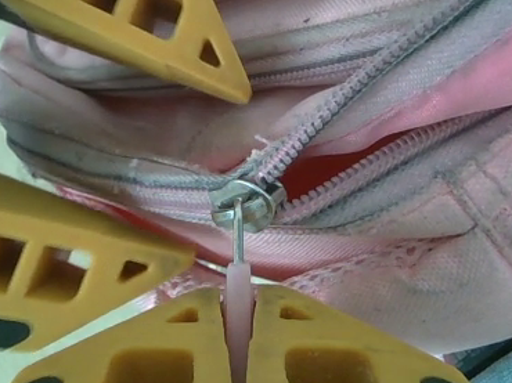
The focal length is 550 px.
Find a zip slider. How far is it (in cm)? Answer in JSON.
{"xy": [259, 203], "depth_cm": 9.6}
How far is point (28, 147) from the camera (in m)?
0.143
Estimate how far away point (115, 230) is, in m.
0.113
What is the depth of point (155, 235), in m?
0.119
